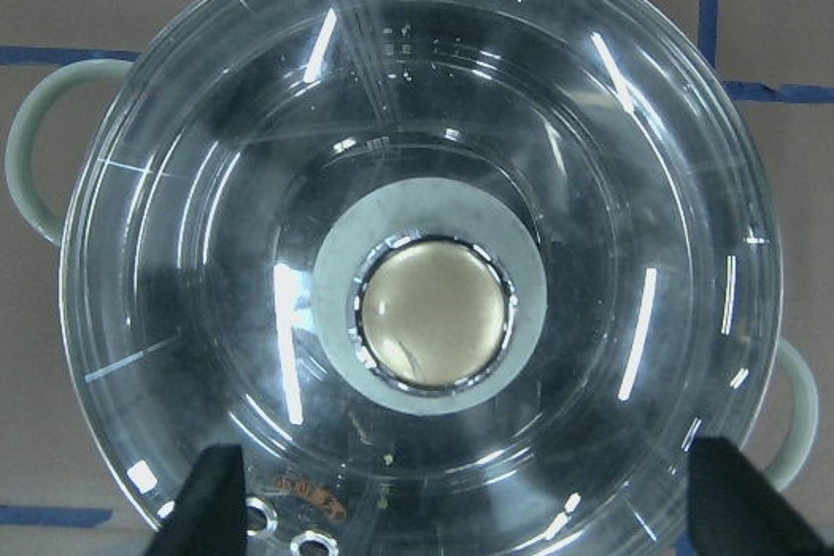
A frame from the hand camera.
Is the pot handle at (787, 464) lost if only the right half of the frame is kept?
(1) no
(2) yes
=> 1
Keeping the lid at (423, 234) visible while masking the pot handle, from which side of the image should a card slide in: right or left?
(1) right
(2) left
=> 1
